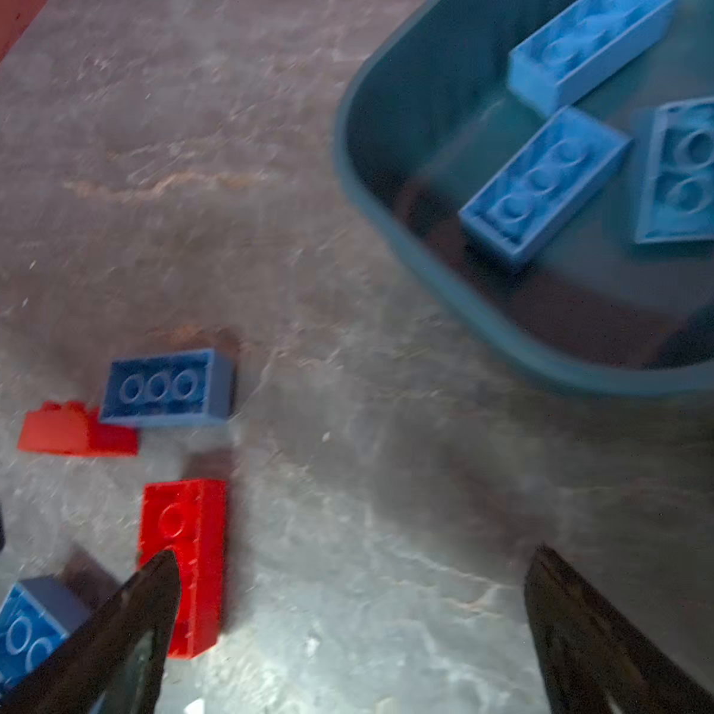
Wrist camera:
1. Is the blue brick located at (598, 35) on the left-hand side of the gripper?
No
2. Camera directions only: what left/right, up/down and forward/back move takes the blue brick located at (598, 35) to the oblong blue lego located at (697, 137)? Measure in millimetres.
right: 17, then down: 60, then back: 33
